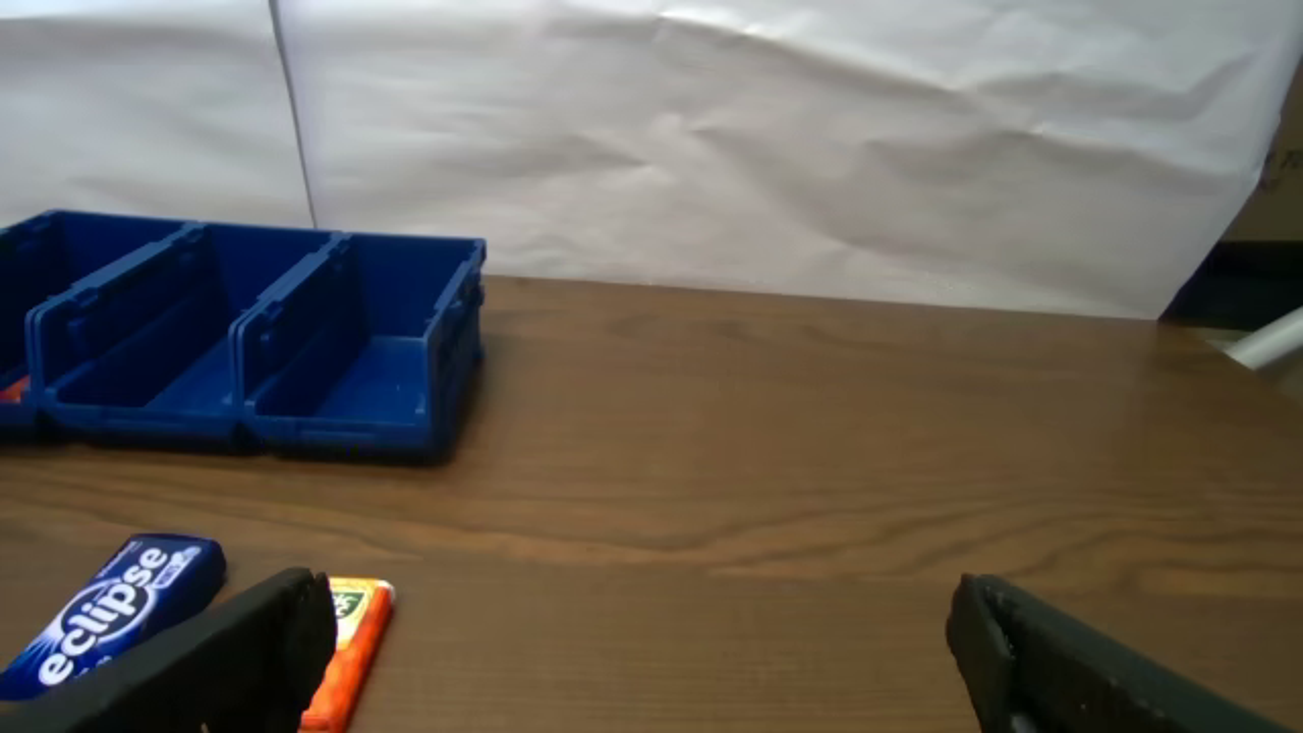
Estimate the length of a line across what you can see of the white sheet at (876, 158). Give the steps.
True span ~ 80.7 cm
Edges: (308, 158), (1261, 158)
Apparent span = 1261 - 308 = 953 px
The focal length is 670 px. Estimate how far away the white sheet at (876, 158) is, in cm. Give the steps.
Depth = focal length * true span / apparent span = 670 * 80.7 / 953 = 56.7 cm
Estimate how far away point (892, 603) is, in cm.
31.9
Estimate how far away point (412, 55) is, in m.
0.516
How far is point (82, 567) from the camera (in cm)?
30.0
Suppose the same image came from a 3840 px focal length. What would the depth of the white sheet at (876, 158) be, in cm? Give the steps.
Depth = focal length * true span / apparent span = 3840 * 80.7 / 953 = 325.2 cm
